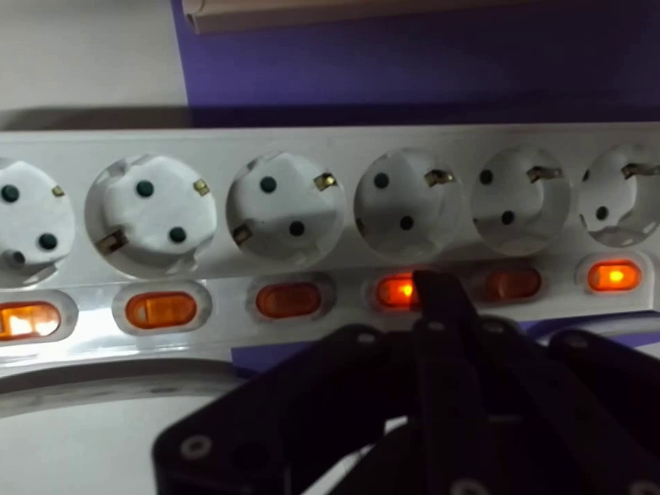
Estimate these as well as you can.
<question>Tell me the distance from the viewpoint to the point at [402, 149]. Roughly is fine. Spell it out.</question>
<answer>Seventeen centimetres.</answer>
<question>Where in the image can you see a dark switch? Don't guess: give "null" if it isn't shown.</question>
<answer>[288, 300]</answer>
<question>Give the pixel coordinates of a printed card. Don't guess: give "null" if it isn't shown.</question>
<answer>null</answer>
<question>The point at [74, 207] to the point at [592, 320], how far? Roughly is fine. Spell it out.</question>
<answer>Twenty-one centimetres.</answer>
